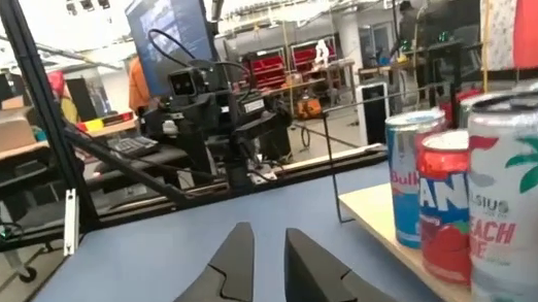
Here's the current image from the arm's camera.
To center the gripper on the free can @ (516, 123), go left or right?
Right.

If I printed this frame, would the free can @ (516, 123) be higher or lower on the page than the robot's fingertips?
Higher.

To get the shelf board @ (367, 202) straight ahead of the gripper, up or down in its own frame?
Down.

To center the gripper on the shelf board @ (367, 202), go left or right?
Right.

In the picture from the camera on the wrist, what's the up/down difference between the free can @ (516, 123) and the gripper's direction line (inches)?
1.0 inches up.

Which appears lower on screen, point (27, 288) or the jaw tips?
Point (27, 288).

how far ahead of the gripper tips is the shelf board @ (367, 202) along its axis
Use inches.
14.0 inches.

